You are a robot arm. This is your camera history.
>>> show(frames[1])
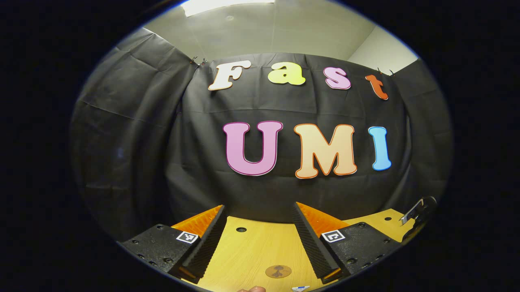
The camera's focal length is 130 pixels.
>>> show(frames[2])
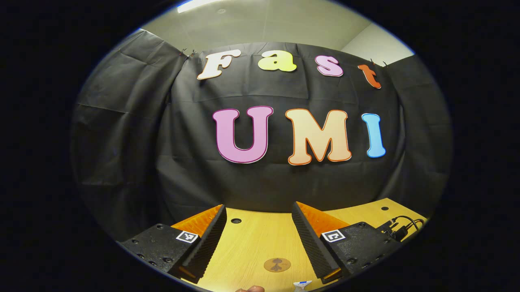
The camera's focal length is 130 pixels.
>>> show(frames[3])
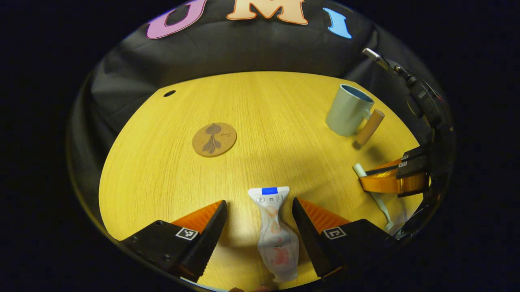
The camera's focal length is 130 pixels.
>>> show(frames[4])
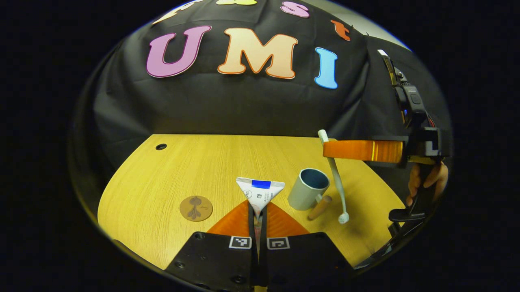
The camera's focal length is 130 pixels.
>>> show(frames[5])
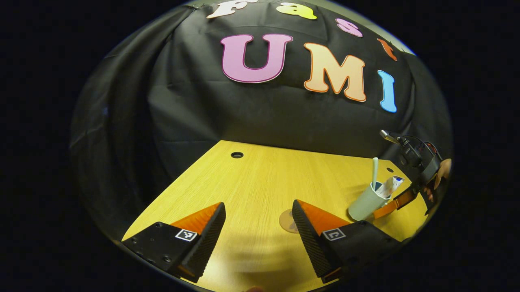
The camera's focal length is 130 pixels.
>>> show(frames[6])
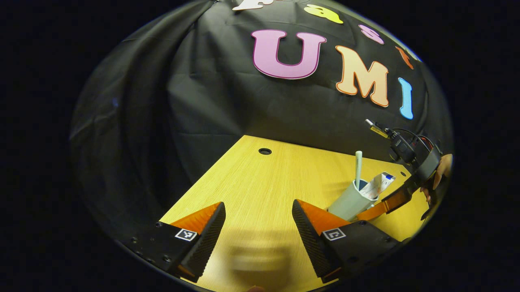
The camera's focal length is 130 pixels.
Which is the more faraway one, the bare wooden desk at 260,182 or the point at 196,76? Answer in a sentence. Out of the bare wooden desk at 260,182 and the point at 196,76, the one further from the camera is the point at 196,76.
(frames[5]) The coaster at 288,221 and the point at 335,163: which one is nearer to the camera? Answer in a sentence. Of the two, the coaster at 288,221 and the point at 335,163, the one nearest the camera is the coaster at 288,221.
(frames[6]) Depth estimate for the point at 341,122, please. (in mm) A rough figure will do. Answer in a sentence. The camera is separated from the point at 341,122 by 513 millimeters.
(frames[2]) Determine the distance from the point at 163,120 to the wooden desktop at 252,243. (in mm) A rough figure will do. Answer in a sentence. The point at 163,120 and the wooden desktop at 252,243 sit about 903 millimeters from each other.
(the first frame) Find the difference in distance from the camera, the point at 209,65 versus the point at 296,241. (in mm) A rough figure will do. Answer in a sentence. Compared with the point at 296,241, the point at 209,65 is farther from the lens by 514 millimeters.
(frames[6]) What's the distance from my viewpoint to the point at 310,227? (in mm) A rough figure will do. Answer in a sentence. The distance between the lens and the point at 310,227 is 82 millimeters.
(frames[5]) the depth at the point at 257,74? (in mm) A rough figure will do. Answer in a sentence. Judging by eye, the point at 257,74 is 465 millimeters from the camera.
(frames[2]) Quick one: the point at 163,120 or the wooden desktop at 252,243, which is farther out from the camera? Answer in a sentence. Given the wooden desktop at 252,243 and the point at 163,120, the farther one from the lens is the point at 163,120.
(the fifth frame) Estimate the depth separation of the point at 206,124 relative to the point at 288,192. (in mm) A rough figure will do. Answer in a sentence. The point at 206,124 sits deeper in the scene than the point at 288,192, by 245 millimeters.
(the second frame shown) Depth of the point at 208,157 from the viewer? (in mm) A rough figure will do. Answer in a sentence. From where the picture was taken, the point at 208,157 is about 642 millimeters away.
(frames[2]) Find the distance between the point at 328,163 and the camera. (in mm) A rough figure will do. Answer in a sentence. The point at 328,163 has a depth from the camera of 569 millimeters.
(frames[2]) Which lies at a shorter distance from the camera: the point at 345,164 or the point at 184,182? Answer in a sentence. The point at 345,164 and the point at 184,182 differ in depth, and the closer of them is the point at 345,164.
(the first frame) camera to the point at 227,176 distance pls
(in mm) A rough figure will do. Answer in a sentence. The estimated depth of the point at 227,176 from the camera is 655 millimeters.
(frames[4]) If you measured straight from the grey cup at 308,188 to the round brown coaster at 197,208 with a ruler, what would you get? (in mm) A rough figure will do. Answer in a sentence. Measured point to point, the grey cup at 308,188 and the round brown coaster at 197,208 are 256 millimeters apart.
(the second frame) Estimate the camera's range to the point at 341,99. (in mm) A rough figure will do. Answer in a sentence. The estimated depth of the point at 341,99 from the camera is 570 millimeters.
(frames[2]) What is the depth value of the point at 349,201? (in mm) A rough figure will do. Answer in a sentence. The point at 349,201 lies at roughly 546 millimeters from the camera.
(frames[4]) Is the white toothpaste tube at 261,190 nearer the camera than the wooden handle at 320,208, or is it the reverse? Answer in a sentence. Depth-wise, of the white toothpaste tube at 261,190 and the wooden handle at 320,208, the nearer is the white toothpaste tube.
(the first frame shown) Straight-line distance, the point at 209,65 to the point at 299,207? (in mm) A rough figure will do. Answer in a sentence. A straight line from the point at 209,65 to the point at 299,207 would be 1339 millimeters long.
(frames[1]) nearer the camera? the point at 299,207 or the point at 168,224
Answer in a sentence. Of the point at 168,224 and the point at 299,207, the one nearer the lens is the point at 299,207.
